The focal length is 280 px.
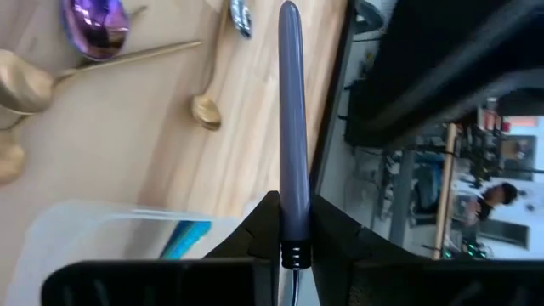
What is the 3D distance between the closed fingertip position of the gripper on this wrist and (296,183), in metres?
0.02

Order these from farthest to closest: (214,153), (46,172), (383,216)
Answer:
(383,216), (214,153), (46,172)

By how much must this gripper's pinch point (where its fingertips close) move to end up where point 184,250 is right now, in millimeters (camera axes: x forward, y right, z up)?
(122, -83, -61)

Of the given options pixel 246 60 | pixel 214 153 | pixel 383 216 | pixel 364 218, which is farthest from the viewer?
pixel 364 218

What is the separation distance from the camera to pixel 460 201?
8.351ft

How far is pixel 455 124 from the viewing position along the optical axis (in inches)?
97.72

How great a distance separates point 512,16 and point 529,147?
4.15 metres

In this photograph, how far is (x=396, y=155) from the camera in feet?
9.06

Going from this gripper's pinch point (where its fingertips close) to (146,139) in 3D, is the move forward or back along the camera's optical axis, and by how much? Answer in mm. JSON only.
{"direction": "forward", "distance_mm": 128}

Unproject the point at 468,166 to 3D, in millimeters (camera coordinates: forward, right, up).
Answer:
(2595, 1886, -100)

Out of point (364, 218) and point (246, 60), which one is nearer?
point (246, 60)

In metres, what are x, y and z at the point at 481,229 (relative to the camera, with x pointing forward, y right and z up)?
(2.859, 2.214, -0.768)

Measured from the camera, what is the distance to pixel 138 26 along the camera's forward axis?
0.22m

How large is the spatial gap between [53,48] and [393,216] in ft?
9.35

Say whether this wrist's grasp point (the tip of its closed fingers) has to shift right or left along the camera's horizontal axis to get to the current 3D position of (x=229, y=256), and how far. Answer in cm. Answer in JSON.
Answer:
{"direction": "left", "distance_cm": 1.9}

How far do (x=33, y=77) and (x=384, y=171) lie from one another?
2968 millimetres

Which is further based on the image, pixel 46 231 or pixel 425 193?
pixel 425 193

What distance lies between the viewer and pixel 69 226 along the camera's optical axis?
0.646 feet

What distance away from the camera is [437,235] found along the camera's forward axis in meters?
2.32

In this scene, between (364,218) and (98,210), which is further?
(364,218)

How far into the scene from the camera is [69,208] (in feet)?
0.64

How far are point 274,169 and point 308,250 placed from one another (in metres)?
0.30

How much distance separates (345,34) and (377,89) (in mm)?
461

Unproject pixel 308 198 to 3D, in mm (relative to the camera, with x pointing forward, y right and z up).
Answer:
(88, 12, -14)

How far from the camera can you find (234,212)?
0.33 m

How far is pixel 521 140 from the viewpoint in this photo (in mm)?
3141

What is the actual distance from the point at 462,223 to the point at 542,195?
1.08 metres
